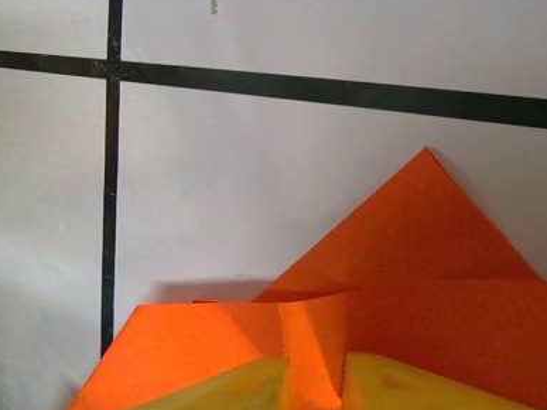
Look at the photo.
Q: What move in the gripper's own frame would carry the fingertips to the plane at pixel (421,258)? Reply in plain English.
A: To get to the plane at pixel (421,258): 0.015 meters to the right, 0.025 meters up and 0.001 meters forward.
